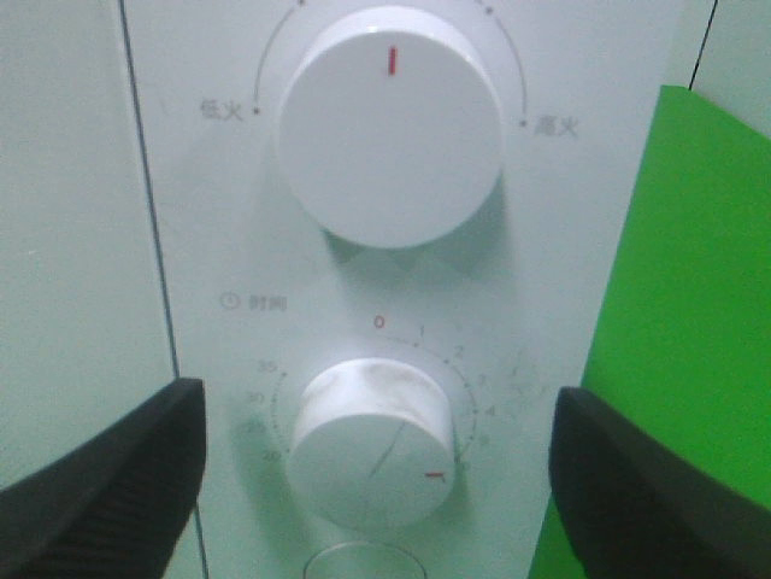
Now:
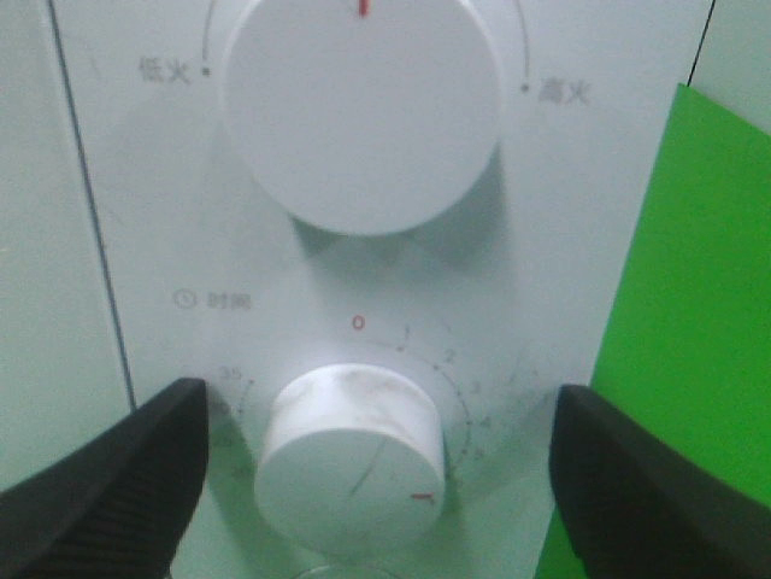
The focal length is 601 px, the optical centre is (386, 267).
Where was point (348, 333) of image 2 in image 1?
[371, 331]
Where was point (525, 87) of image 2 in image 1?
[523, 123]
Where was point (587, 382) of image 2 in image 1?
[581, 376]
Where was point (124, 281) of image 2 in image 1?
[178, 286]
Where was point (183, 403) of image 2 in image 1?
on the gripper
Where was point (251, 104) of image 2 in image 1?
[298, 142]
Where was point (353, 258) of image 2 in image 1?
[376, 266]
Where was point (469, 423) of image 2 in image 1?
[475, 412]
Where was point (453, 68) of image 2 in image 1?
[464, 112]
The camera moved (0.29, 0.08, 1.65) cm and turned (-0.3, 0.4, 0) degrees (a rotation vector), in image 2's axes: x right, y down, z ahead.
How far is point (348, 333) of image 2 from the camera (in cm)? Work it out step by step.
Same point in image 1: (371, 331)
Lens distortion: small
With the camera's turn undone = (371, 331) rotated by (0.3, -0.4, 0) degrees = (367, 328)
Parallax in x = 367 - 348 = 19 px
Pixels from centre = 367 - 386 = -19 px
Depth = (focal length * move right - pixels from centre * move ahead) / parallax = (601 * 0.29 - (-19) * 1.65) / 19 = (174.29 - (-31.35)) / 19 = 205.64 / 19 = 10.8 cm
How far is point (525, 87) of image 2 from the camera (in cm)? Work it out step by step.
Same point in image 1: (523, 123)
Lens distortion: small
With the camera's turn undone = (523, 123) rotated by (0.3, -0.4, 0) degrees = (519, 120)
Parallax in y = 120 - 87 = 33 px
Pixels from centre = 120 - 267 = -147 px
Depth = (focal length * move down - pixels from centre * move ahead) / parallax = (601 * 0.08 - (-147) * 1.65) / 33 = (48.08 - (-242.55)) / 33 = 290.63 / 33 = 8.8 cm
